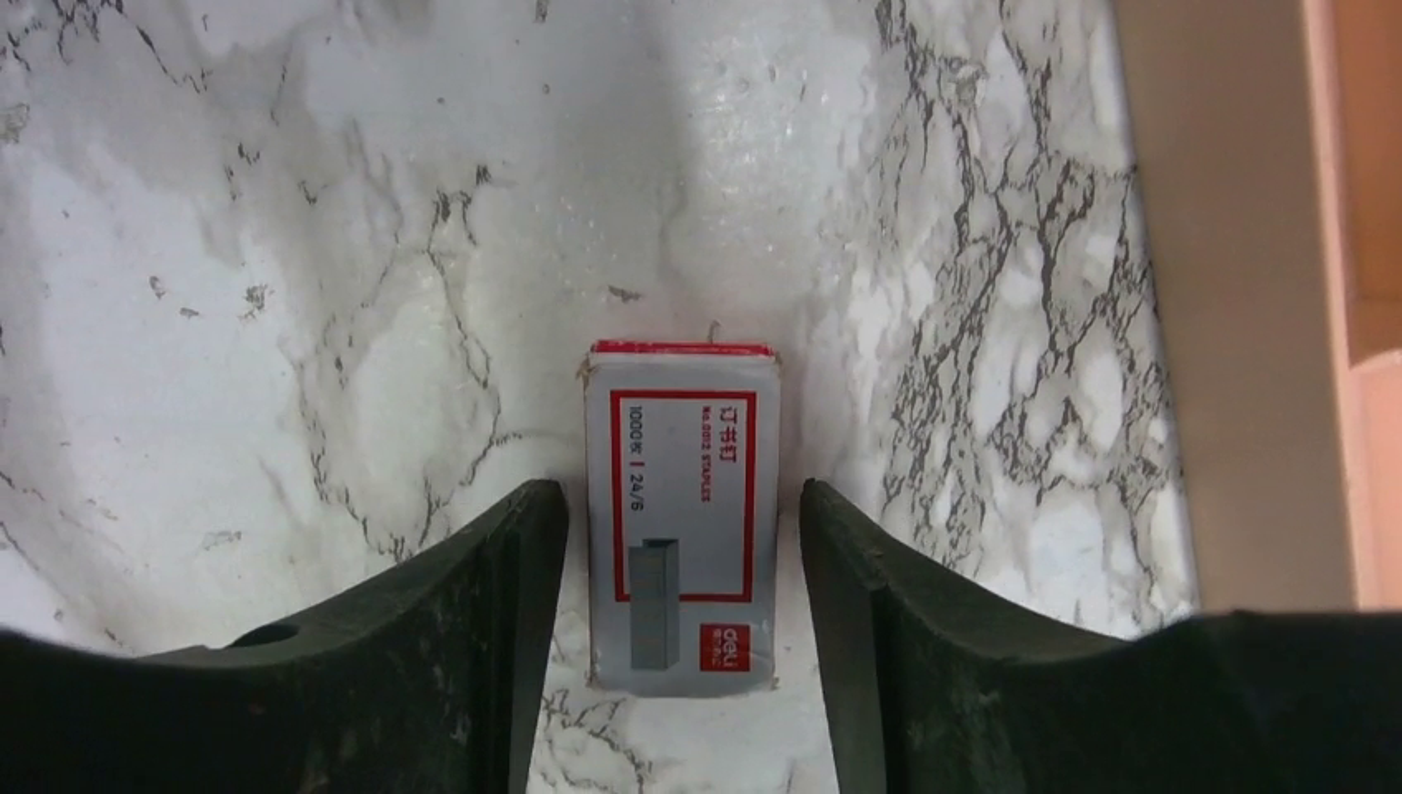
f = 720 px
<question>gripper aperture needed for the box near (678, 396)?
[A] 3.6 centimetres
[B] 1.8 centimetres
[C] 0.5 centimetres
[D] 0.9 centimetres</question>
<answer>[A]</answer>
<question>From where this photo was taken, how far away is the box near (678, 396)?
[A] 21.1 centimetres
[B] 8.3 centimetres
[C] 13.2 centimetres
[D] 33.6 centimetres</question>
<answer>[C]</answer>
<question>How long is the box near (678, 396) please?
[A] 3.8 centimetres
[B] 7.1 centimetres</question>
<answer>[B]</answer>
